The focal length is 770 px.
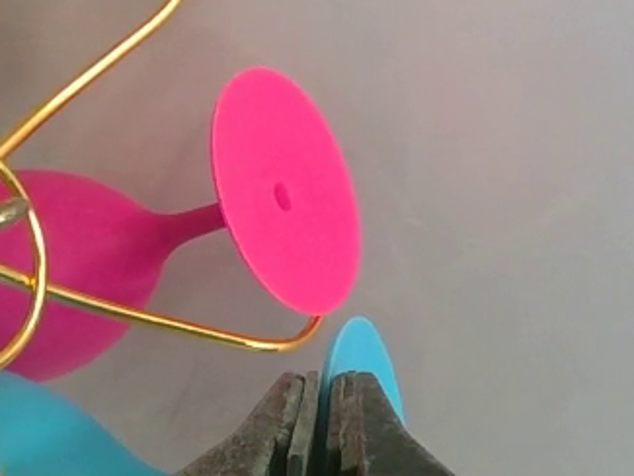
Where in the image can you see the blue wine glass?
(363, 354)

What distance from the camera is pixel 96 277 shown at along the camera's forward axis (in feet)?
0.827

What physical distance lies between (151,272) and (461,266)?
114 mm

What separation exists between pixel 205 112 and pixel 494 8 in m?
0.123

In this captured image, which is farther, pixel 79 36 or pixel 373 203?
pixel 79 36

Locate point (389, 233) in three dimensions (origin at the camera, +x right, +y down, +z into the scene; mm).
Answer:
(28, -2, 299)

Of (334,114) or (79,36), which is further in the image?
(79,36)

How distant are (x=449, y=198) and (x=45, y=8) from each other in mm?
190

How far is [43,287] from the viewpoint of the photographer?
17.3cm

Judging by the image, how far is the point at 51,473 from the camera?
16.7 centimetres

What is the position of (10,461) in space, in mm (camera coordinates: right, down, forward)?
(-67, 49, 167)

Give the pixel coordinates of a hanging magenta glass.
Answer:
[69, 240]

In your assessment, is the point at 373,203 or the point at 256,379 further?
the point at 256,379

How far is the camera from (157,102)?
1.075 feet

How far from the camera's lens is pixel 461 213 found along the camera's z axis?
283 mm

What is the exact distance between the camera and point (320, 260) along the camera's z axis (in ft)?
0.774

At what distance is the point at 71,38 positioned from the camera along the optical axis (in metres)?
0.337

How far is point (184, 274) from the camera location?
0.355 metres

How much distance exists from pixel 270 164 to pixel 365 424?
132 millimetres
